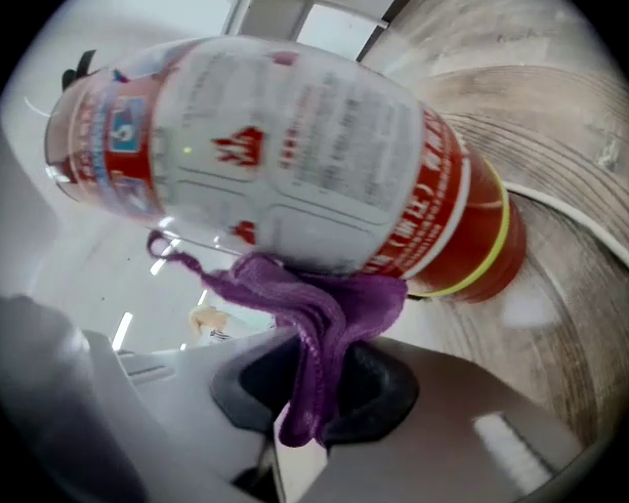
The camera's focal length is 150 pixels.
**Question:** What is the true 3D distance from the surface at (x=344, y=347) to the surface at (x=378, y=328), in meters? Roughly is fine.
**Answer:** 0.02 meters

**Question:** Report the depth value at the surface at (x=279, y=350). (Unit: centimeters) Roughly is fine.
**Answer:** 7 centimeters

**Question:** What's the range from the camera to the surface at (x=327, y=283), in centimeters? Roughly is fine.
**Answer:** 10 centimeters

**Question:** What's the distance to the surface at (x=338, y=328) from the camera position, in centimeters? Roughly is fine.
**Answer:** 8 centimeters

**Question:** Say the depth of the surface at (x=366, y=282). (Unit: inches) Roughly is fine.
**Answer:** 4 inches

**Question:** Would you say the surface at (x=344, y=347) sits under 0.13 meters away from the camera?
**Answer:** yes

